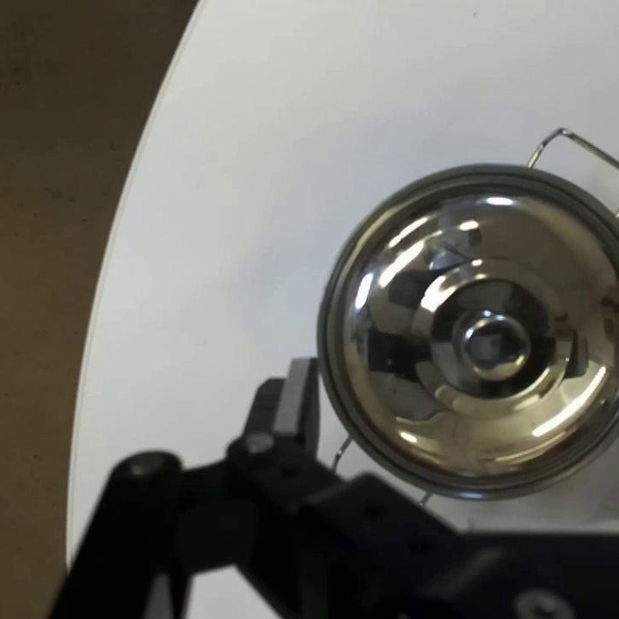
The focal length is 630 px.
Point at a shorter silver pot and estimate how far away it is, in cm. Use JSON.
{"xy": [490, 323], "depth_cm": 18.0}
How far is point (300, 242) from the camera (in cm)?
22.8
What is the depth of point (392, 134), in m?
0.223
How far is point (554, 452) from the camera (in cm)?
18.7
